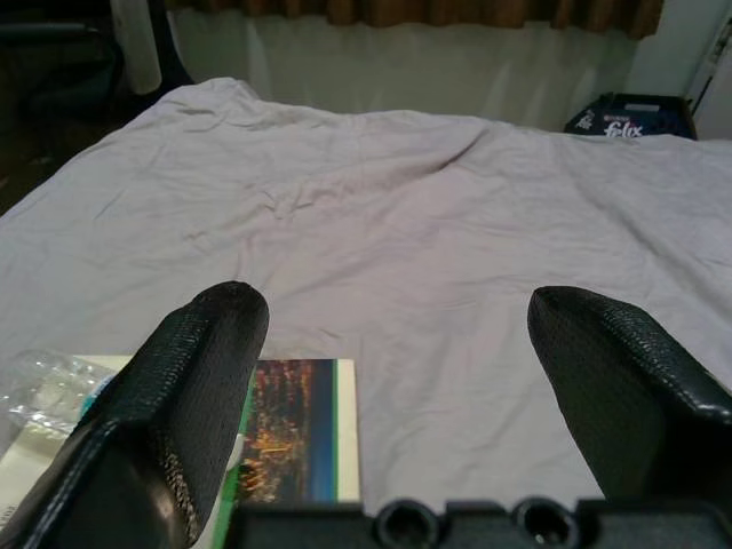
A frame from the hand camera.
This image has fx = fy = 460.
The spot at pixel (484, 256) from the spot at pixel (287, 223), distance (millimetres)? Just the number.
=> 273
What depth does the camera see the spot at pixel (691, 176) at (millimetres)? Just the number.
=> 837
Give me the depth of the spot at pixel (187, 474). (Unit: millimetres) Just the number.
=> 66
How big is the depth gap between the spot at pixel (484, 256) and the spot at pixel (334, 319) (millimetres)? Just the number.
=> 114
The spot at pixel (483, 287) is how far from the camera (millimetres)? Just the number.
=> 565
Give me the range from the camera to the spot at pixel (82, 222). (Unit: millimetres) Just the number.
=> 632
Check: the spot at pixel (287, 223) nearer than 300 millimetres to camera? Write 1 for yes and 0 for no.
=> 0
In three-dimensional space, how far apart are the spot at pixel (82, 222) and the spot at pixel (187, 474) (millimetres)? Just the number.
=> 677
